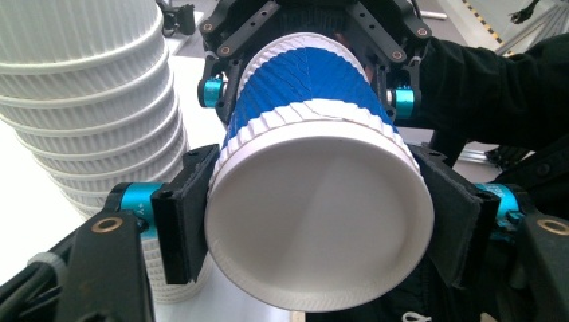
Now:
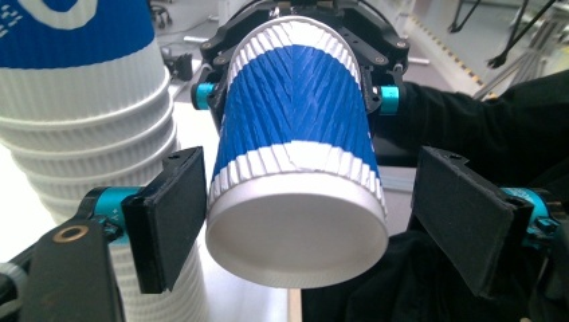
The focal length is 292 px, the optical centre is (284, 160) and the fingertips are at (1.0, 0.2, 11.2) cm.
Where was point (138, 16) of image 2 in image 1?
out of view
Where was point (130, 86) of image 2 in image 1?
[116, 24]
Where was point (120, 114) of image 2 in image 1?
[107, 57]
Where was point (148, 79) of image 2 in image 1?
[136, 18]
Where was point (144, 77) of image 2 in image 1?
[131, 14]
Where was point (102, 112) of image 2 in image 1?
[84, 53]
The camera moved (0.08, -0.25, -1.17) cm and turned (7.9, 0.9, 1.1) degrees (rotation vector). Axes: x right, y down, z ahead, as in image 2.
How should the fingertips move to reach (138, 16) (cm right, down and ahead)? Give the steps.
In image 1: out of view, so can't triangulate
Depth by eye ≈ 11.9 cm
Right of the camera = (x - centre x) * depth / focal length = (138 - 284) * 11.9 / 292 = -6.0 cm
Down from the camera = (y - centre y) * depth / focal length = (16 - 160) * 11.9 / 292 = -5.9 cm
Offset = (right, down, depth) - fingertips = (-6.0, -5.9, 11.9) - (1.0, 0.2, 11.2) = (-7.0, -6.1, 0.7) cm
If I closed now, would that point be between the fingertips? no
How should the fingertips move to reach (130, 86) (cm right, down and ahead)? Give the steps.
In image 1: (116, 24)
Lens distortion: small
With the camera's turn undone = (116, 24) rotated by (-7.9, -0.9, -1.1) degrees = (117, 72)
Parallax in y = 72 - 86 = -14 px
Pixels from centre = 72 - 160 = -88 px
Depth = (focal length * move down - pixels from centre * move ahead) / parallax = (292 * (-0.25) - (-88) * (-1.17)) / (-14) = (-73 - 102.96) / (-14) = -175.96 / (-14) = 12.6 cm
Right of the camera = (x - centre x) * depth / focal length = (130 - 284) * 12.6 / 292 = -6.6 cm
Down from the camera = (y - centre y) * depth / focal length = (86 - 160) * 12.6 / 292 = -3.2 cm
Offset = (right, down, depth) - fingertips = (-6.6, -3.2, 12.6) - (1.0, 0.2, 11.2) = (-7.6, -3.4, 1.4) cm
If I closed now, would that point be between the fingertips? no
